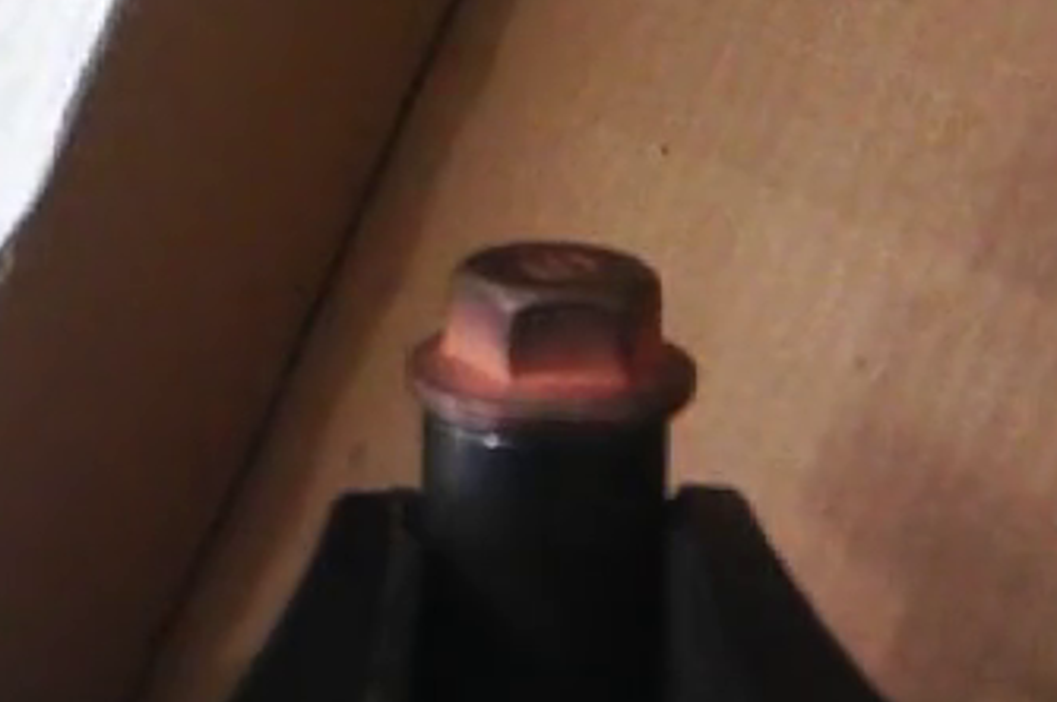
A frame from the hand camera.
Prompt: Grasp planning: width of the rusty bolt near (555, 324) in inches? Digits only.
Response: 0.6

